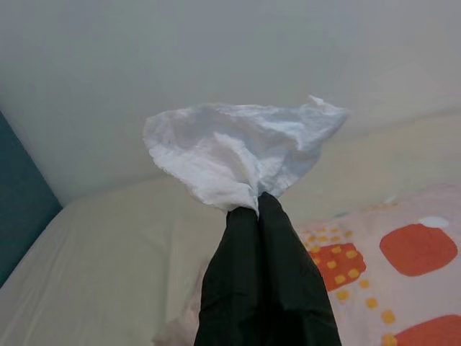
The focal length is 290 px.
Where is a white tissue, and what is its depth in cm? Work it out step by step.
Position in the image: (233, 153)
Edge pixels: (157, 164), (319, 152)
Span in pixels = √((319 − 157)² + (164 − 152)²) = 162 px
Real span ≈ 6.6 cm
Distance = focal length × real span ÷ span in pixels = 290 × 6.6 ÷ 162 = 11.8 cm
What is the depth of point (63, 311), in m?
0.55
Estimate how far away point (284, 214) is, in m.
0.09
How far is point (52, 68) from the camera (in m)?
0.80
